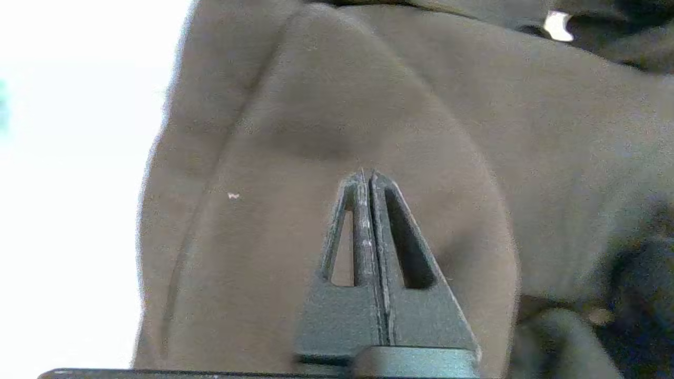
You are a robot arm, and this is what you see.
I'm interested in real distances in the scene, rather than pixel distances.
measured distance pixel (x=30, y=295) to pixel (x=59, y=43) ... 0.122m
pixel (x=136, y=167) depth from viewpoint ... 0.176m
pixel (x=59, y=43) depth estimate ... 0.157m
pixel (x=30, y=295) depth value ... 0.167m
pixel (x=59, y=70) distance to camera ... 0.159m
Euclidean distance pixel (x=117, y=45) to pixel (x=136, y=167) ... 0.060m
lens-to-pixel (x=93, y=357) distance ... 0.178m
